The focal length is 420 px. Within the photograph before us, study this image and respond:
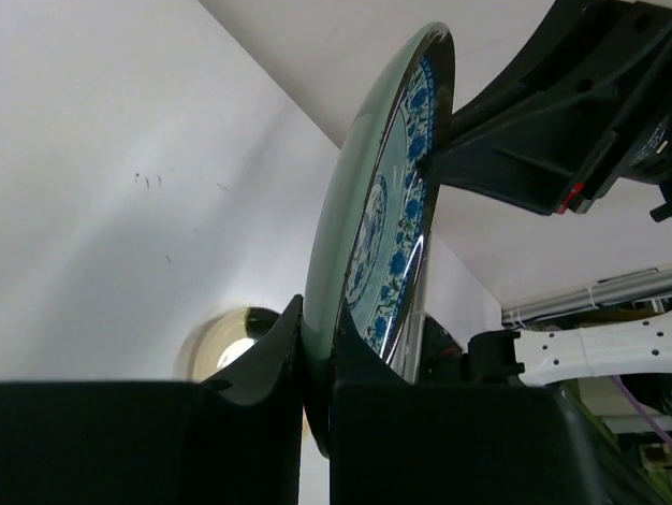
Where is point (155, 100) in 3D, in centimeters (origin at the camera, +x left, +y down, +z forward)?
(19.6, -16.5, 45.5)

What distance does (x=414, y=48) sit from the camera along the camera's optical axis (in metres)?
0.119

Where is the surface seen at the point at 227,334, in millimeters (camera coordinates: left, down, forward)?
(107, 81, 415)

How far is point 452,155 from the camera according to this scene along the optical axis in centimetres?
19.4

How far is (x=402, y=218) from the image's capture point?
20.7cm

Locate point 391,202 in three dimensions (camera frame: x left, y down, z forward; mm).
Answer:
(-25, -23, 194)

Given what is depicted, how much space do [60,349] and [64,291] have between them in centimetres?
4.6

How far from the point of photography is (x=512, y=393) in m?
0.034

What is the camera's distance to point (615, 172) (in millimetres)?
215

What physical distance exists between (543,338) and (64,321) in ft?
1.716

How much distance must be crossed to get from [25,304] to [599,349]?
0.575 metres

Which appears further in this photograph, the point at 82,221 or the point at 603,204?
the point at 603,204

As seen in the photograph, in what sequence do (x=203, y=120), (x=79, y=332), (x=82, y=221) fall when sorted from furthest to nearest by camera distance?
(x=203, y=120), (x=82, y=221), (x=79, y=332)

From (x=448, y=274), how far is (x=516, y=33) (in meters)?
0.415

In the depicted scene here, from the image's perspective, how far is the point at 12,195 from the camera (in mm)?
327

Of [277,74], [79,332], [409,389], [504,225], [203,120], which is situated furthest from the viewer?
[504,225]

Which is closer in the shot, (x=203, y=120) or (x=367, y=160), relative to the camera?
(x=367, y=160)

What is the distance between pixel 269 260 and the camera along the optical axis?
1.629ft

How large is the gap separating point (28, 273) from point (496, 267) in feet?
2.536

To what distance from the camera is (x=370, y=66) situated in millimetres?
606

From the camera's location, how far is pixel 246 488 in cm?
5.4

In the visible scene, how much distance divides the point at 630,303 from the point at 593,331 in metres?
0.359

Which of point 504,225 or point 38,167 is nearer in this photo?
point 38,167
